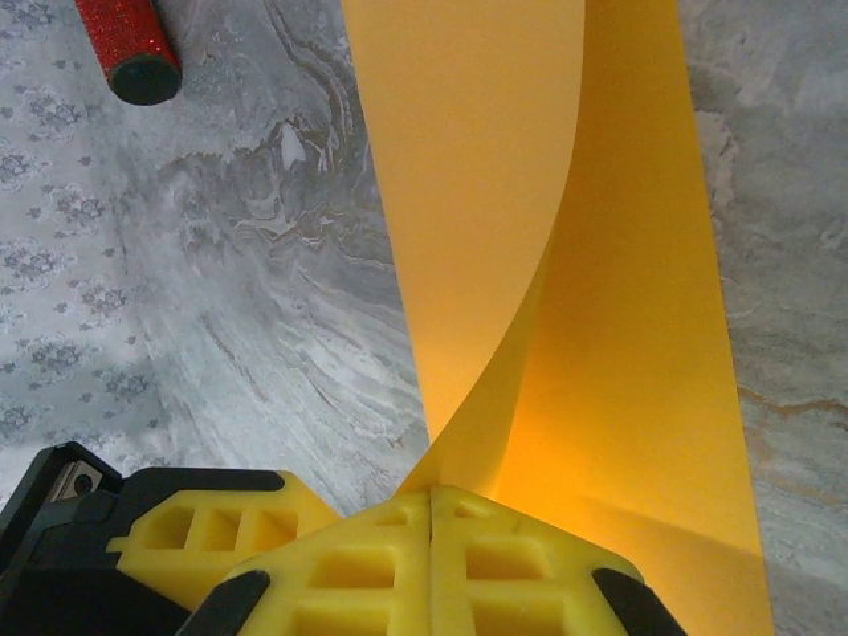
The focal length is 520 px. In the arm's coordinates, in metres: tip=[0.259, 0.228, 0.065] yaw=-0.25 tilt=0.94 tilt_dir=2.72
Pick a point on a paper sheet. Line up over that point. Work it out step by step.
Paper sheet: at (563, 308)
Spot straight below the gripper: (590, 433)
Gap right in the picture ~ -0.009 m
Gap up in the picture ~ 0.028 m
Picture right, in the arm's axes = (cos(yaw), sin(yaw)) = (cos(-0.25), sin(-0.25)) = (0.969, -0.247)
Picture up, in the arm's axes = (-sin(yaw), cos(yaw)) = (0.247, 0.969)
Move = gap right * picture right + gap up * picture up = -0.009 * (0.969, -0.247) + 0.028 * (0.247, 0.969) = (-0.002, 0.029) m
New position = tip + move = (0.259, 0.228) + (-0.002, 0.029) = (0.257, 0.257) m
Distance to move = sqrt((-0.002)**2 + 0.029**2) = 0.029 m
Lined up before the move (within 0.02 m)? 0.029 >= 0.02, so no
